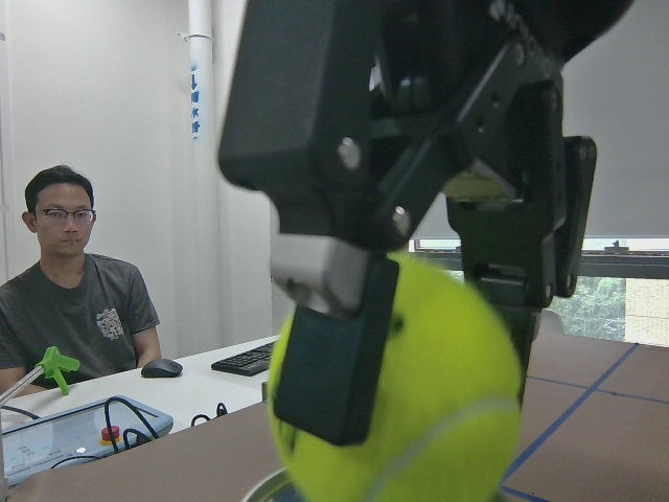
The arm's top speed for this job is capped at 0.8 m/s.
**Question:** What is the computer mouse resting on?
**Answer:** The computer mouse is resting on the white desk.

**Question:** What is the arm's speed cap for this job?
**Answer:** The arm's speed is capped at 0.8 m/s.

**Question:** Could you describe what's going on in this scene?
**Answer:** A black robotic gripper is holding a tennis ball close to the camera, above a brown surface marked with blue lines. Behind it, a man wearing glasses sits at a desk with a keyboard and a mouse, and there is a window on the right.

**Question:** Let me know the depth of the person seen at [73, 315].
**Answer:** Its depth is about 4.8 ft.

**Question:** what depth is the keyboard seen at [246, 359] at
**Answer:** The camera is 4.5 ft from the keyboard seen at [246, 359].

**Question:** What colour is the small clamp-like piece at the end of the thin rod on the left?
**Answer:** Bright green

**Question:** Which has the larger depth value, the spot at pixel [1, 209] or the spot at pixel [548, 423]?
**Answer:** the spot at pixel [1, 209]

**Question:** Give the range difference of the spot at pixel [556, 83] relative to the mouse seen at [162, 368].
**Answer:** Depth difference is -3.7 ft.

